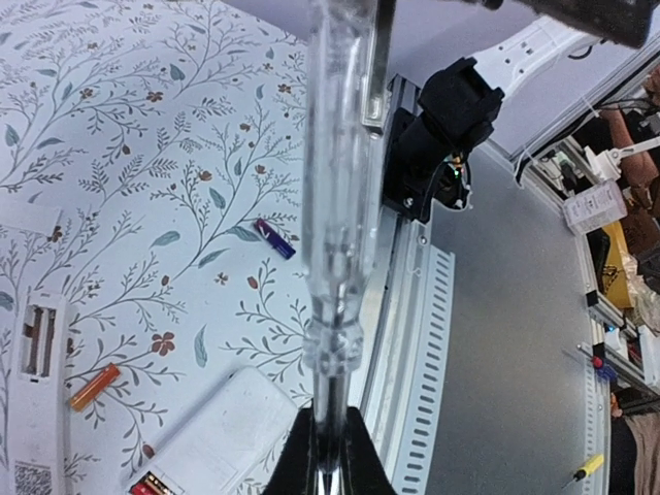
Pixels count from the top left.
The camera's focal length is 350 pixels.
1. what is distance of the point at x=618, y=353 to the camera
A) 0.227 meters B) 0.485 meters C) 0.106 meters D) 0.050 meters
B
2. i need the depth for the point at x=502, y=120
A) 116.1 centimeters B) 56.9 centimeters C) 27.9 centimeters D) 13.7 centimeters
B
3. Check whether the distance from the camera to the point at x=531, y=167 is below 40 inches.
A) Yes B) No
A
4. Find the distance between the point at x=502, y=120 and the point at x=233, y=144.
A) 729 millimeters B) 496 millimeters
B
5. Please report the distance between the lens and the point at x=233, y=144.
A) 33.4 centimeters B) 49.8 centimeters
A
